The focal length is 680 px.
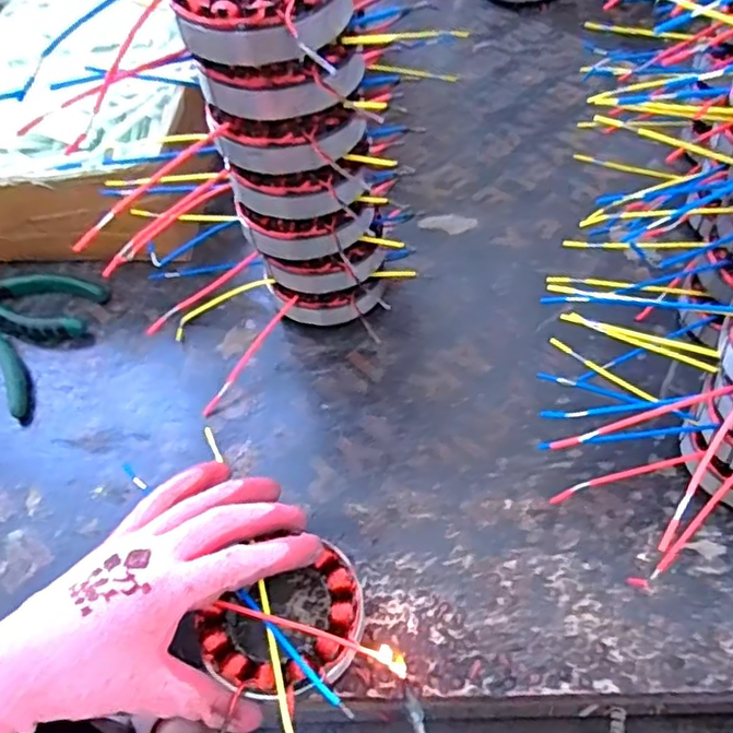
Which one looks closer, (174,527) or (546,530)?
(174,527)

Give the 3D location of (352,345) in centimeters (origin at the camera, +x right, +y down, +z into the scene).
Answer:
(-0.8, -1.2, 49.2)

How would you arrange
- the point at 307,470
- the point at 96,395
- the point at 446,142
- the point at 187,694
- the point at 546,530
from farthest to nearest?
the point at 446,142 → the point at 96,395 → the point at 307,470 → the point at 546,530 → the point at 187,694

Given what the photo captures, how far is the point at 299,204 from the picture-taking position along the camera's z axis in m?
0.414

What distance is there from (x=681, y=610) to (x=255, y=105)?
0.353m

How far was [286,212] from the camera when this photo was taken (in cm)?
41.9

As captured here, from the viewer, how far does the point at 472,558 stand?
387 millimetres

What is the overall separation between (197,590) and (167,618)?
0.059 feet

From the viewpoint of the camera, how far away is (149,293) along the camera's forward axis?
536 mm

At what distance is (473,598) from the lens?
372 mm

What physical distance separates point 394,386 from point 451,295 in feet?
0.295

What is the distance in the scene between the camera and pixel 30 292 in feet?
1.794

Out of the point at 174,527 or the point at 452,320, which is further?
the point at 452,320

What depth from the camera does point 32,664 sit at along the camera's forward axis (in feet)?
0.965

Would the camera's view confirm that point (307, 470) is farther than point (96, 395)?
No

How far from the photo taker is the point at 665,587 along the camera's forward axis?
14.31 inches

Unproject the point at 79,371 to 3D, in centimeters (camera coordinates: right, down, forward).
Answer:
(-20.0, 0.7, 49.8)

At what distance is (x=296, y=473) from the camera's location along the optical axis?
434 mm

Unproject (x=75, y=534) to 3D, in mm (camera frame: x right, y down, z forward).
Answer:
(-177, 106, 425)

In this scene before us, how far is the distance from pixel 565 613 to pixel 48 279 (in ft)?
1.465

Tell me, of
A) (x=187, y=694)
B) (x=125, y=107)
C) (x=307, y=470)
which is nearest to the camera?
(x=187, y=694)

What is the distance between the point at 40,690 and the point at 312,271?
27.9 cm

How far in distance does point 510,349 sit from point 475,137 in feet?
0.793
